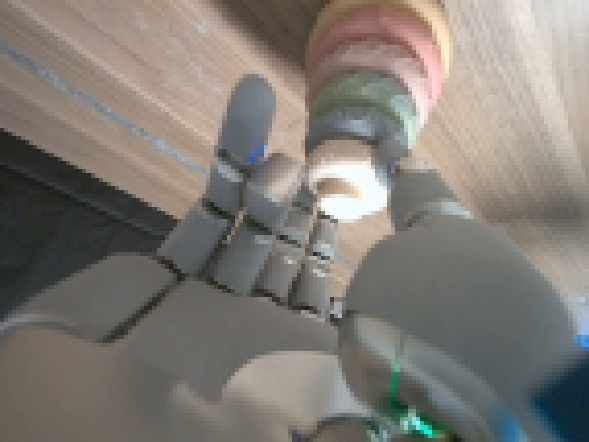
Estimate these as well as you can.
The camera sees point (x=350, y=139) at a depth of 0.129 m.
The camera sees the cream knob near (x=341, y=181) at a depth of 0.131 m.
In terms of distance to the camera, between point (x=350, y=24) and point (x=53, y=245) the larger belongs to point (x=53, y=245).
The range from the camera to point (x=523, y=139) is 0.216 m.
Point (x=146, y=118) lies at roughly 0.323 m from the camera.
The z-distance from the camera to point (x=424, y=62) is 0.147 m.
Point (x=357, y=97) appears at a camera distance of 0.138 m.
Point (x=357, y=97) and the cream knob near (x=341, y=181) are 0.040 m apart.
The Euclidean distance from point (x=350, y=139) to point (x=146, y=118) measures 0.288 m.
